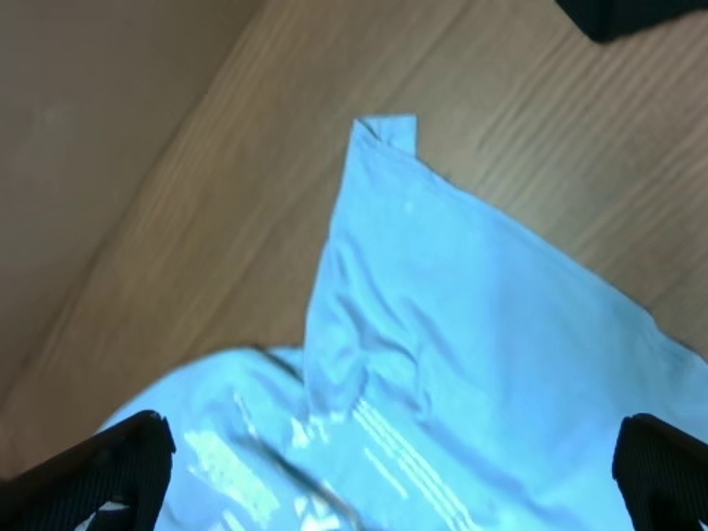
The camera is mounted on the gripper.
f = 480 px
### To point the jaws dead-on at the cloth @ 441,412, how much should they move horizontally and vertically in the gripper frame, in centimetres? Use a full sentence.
In the gripper's frame, pointing the fingers straight at the cloth @ 441,412 calls for a shift of 4.2 centimetres right and 22.6 centimetres down.

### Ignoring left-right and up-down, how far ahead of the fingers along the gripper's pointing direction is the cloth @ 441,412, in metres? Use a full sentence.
Depth-wise, along the approach, the cloth @ 441,412 lies in front of the fingers by 0.261 metres.

